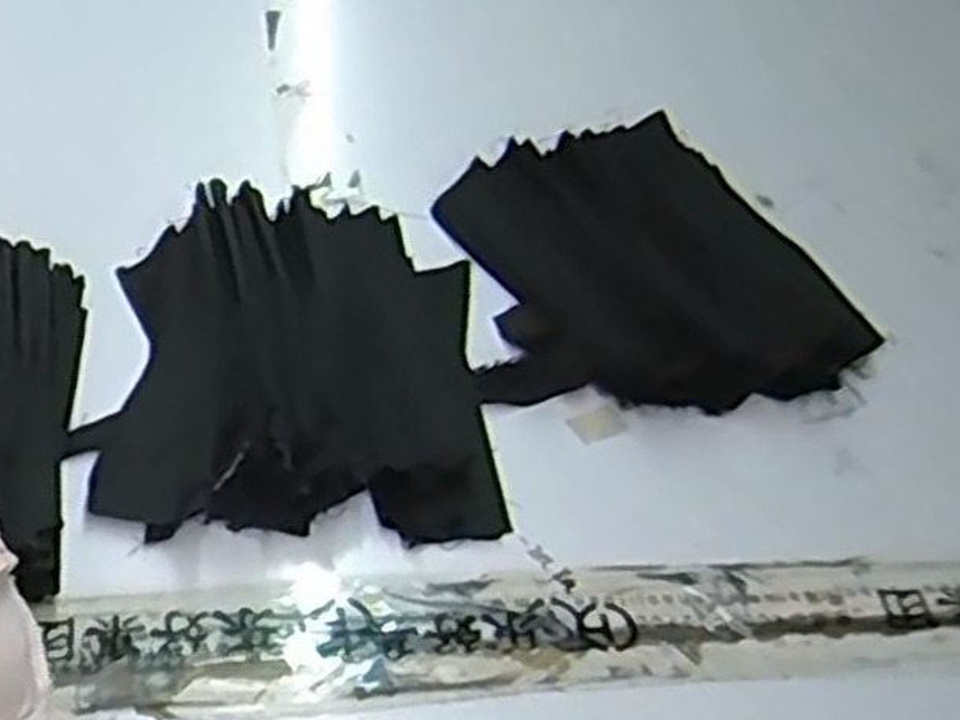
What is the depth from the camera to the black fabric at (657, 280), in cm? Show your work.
Opposite edges: (432, 209), (882, 342)
True size across the view ≈ 28.2 cm
Size in the image = √((882 − 432)² + (342 − 209)²) = 469 px
Focal length ≈ 1190 px
Distance from the camera = focal length × true size ÷ size in the image = 1190 × 28.2 ÷ 469 = 71.6 cm
